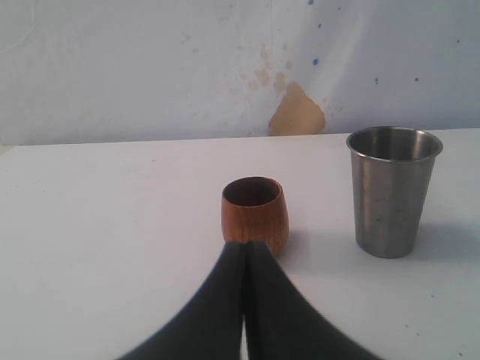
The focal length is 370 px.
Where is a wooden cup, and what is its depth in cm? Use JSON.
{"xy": [255, 214], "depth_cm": 38.2}
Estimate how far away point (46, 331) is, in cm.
35.1
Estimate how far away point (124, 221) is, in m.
0.518
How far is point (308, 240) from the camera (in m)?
0.438
